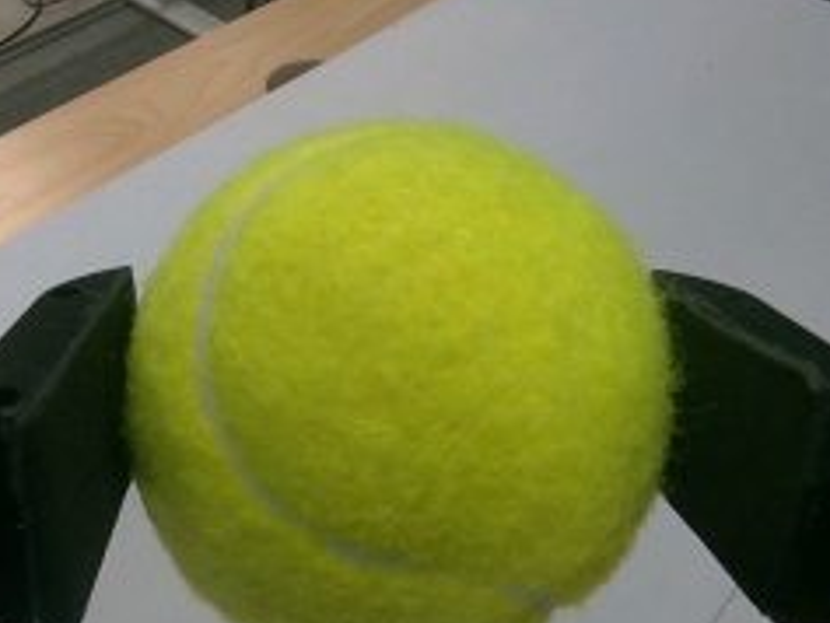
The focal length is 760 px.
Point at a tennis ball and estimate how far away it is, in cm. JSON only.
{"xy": [397, 358], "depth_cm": 8.2}
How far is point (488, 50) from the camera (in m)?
0.415
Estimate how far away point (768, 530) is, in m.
0.085
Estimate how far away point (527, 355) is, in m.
0.083
